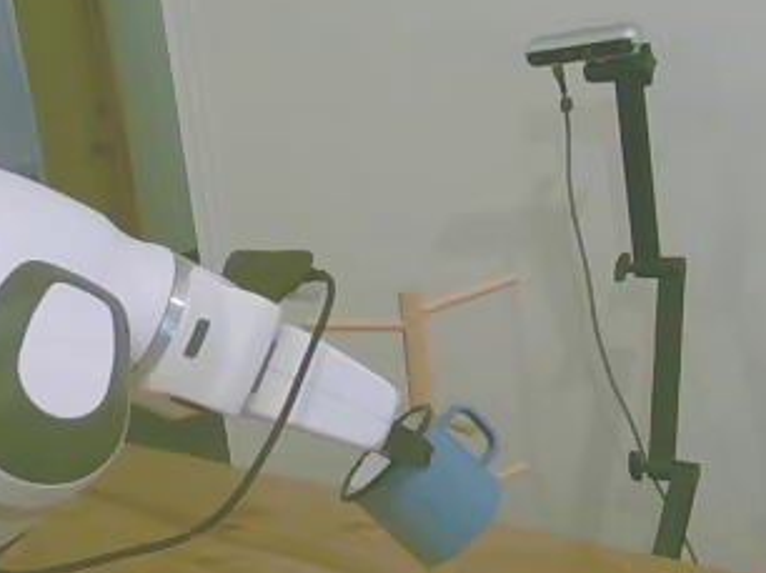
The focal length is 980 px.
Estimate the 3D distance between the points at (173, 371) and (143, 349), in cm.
2.1
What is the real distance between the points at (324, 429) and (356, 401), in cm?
2.2
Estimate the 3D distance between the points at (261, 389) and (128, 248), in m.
0.104
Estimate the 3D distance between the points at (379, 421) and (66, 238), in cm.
18.5
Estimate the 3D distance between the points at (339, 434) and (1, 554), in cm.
19.0
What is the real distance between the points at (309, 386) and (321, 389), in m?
0.007
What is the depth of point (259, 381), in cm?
49.9
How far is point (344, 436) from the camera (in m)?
0.501
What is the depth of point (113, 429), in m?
0.451
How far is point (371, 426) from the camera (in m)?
0.506
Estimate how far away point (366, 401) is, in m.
0.504
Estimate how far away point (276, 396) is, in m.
0.492
